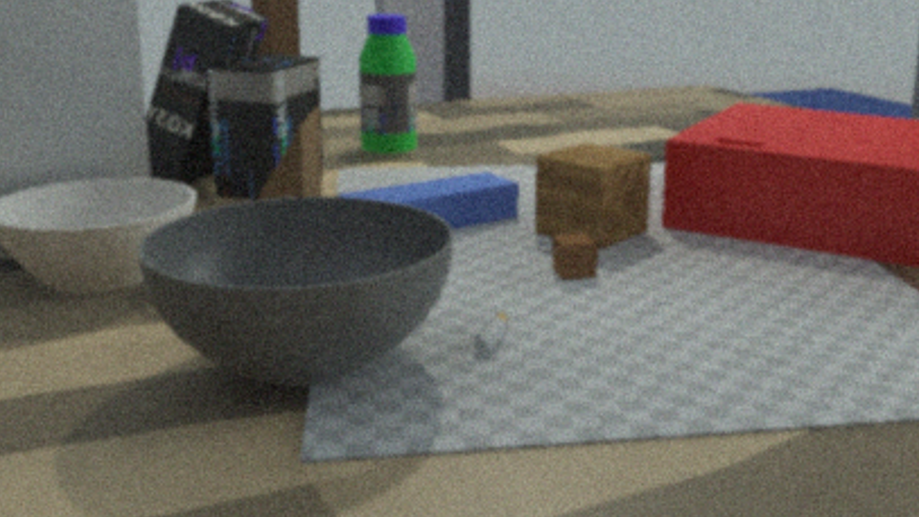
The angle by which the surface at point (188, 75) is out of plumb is 0°.
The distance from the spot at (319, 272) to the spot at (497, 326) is 8.7 cm.
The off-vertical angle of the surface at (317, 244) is 24°.
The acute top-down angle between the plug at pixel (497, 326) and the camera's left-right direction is 72°.
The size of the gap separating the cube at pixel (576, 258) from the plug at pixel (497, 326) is 6.6 cm.
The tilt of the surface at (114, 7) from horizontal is 90°.
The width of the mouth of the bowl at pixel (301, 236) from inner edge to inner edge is 11.7 cm.
